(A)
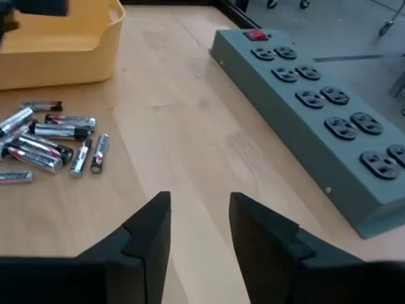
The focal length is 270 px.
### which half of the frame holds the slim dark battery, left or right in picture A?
left

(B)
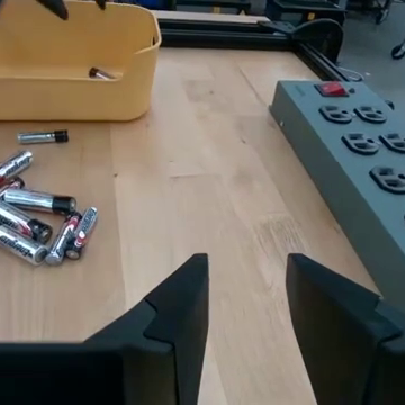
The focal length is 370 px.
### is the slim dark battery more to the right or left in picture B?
left

